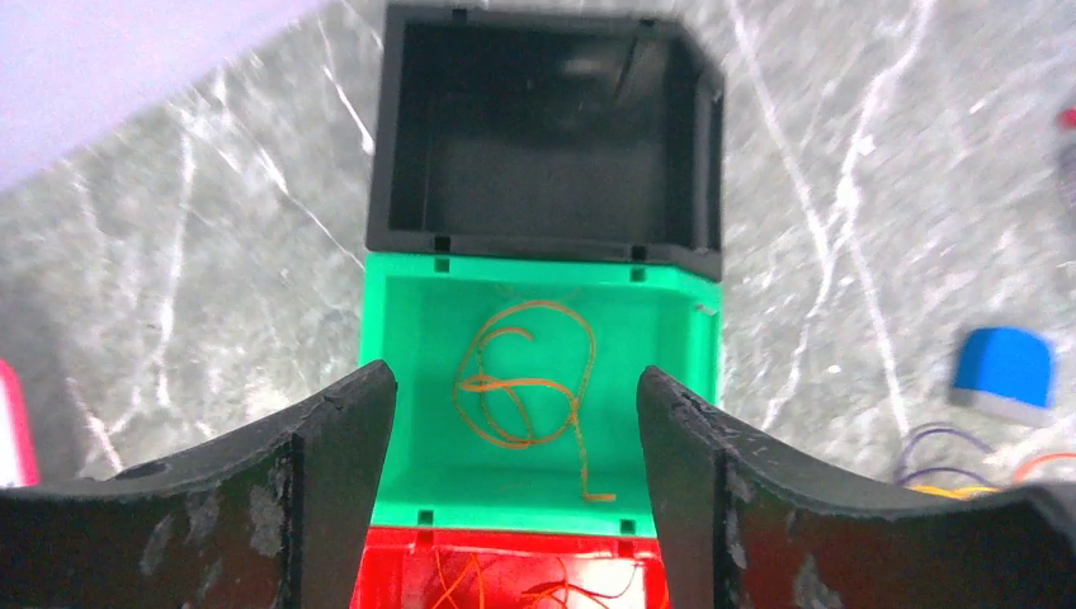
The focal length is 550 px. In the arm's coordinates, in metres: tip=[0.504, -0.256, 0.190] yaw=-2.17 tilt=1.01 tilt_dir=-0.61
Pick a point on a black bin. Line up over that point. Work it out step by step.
Black bin: at (547, 161)
Spot straight below the gripper: (520, 372)
Offset right in the image ≈ 0.014 m
Offset up in the image ≈ 0.126 m
Image right, in the arm's axes = (cos(yaw), sin(yaw)) = (cos(-2.17), sin(-2.17)) = (-0.564, -0.826)
Image up, in the arm's axes = (-sin(yaw), cos(yaw)) = (0.826, -0.564)
Move = offset right · image right + offset up · image up = 0.014 · (-0.564, -0.826) + 0.126 · (0.826, -0.564) = (0.096, -0.083) m
Target = tip + move = (0.504, -0.256) + (0.096, -0.083) = (0.600, -0.339) m
Distance to move = √(0.096² + (-0.083)²) = 0.127 m
Lined up to begin with (within 0.02 m)? 0.127 ≥ 0.02, so no
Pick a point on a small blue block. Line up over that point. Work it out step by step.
Small blue block: at (1006, 358)
Spot straight below the gripper: (520, 372)
Offset right in the image ≈ 0.278 m
Offset up in the image ≈ 0.010 m
Image right, in the arm's axes = (cos(yaw), sin(yaw)) = (cos(-2.17), sin(-2.17)) = (-0.564, -0.826)
Image up, in the arm's axes = (-sin(yaw), cos(yaw)) = (0.826, -0.564)
Move = offset right · image right + offset up · image up = 0.278 · (-0.564, -0.826) + 0.010 · (0.826, -0.564) = (-0.149, -0.235) m
Target = tip + move = (0.504, -0.256) + (-0.149, -0.235) = (0.355, -0.491) m
Distance to move = √((-0.149)² + (-0.235)²) = 0.278 m
Lined up to begin with (within 0.02 m)? 0.278 ≥ 0.02, so no
